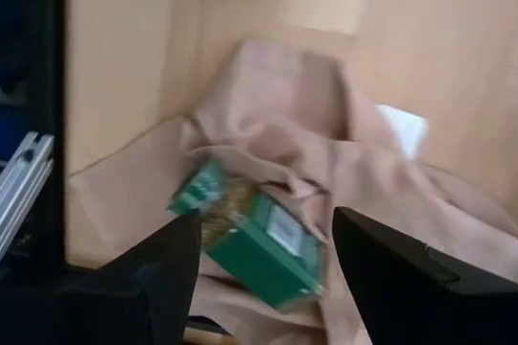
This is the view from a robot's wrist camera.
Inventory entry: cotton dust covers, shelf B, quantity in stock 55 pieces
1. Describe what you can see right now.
I see a green box-like item resting on a crumpled pinkish-beige cloth over a light wooden-looking surface, with two dark gripper fingers in the foreground.
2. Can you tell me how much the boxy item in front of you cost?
I can't tell what it cost from this photo.
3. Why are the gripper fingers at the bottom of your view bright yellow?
They aren't yellow; the gripper fingers I see are black.
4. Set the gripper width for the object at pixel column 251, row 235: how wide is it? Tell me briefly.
Around 54mm across.
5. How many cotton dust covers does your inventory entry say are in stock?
The entry says 55 pieces are in stock.
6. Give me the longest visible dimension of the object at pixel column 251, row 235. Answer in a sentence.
It comes to about 107mm.
